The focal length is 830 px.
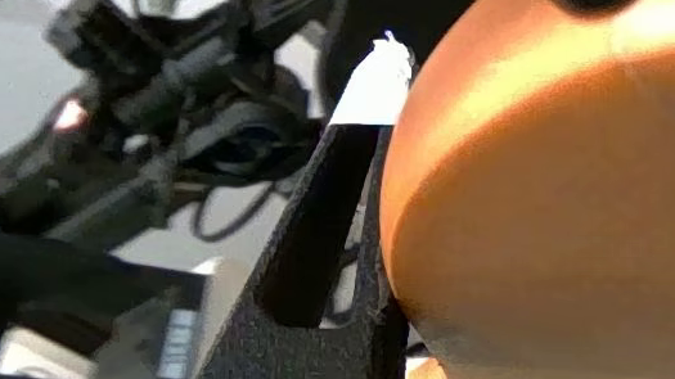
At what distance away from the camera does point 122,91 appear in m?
0.705

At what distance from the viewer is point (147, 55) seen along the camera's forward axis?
68.8cm

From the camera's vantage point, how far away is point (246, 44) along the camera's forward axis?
0.672 meters

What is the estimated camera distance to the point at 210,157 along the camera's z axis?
73.7 centimetres

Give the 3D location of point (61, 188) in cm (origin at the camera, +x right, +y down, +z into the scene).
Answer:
(-22.8, -0.4, 75.7)

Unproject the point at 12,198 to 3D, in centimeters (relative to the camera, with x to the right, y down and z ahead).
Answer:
(-26.8, 0.4, 76.1)

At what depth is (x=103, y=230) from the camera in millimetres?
773

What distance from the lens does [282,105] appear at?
705 mm

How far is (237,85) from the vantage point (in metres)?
0.680

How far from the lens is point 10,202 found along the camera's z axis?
76.4 centimetres

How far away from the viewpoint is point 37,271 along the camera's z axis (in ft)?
1.530
